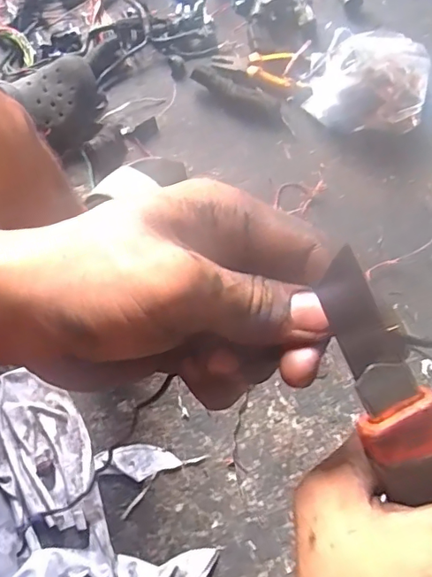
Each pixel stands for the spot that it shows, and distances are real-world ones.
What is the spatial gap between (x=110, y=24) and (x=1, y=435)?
677 mm

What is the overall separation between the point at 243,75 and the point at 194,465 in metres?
0.598

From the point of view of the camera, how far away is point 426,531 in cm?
16.2

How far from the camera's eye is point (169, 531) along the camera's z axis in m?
0.673

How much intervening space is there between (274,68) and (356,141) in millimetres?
179

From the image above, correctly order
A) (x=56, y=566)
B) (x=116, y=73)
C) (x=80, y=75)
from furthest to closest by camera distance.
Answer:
(x=116, y=73)
(x=80, y=75)
(x=56, y=566)

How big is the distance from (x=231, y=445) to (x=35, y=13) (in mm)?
778

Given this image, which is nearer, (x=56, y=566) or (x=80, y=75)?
(x=56, y=566)

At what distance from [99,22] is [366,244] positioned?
58.1 cm

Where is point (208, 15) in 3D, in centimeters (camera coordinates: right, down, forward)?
(-1.6, -47.6, 83.0)

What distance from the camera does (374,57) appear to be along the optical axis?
762 mm

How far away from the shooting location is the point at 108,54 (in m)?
0.797

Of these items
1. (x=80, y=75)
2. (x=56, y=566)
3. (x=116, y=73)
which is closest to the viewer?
(x=56, y=566)

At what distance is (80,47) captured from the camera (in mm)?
801

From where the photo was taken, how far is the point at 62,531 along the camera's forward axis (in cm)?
66.5

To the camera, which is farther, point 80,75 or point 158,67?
point 158,67

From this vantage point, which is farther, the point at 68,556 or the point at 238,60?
the point at 238,60

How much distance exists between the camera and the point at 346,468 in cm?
19.6

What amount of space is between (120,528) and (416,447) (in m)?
0.588

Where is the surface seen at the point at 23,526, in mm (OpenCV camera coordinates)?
(-254, 305, 662)

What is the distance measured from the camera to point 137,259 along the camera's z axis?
158mm

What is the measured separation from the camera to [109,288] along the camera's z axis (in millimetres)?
156

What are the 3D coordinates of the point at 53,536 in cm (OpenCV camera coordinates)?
(-21.3, 31.5, 66.2)
